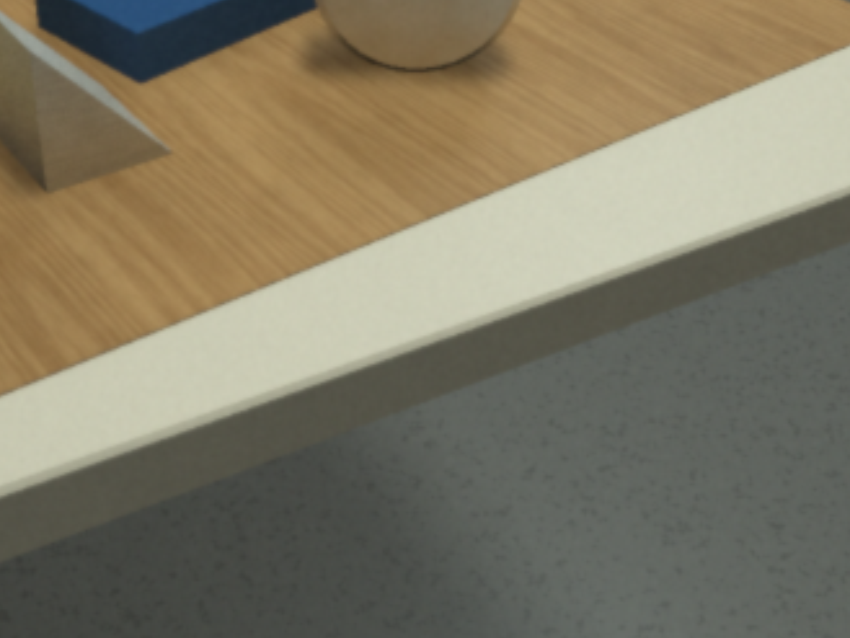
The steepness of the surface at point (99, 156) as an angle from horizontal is 90 degrees.
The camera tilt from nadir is 51 degrees.
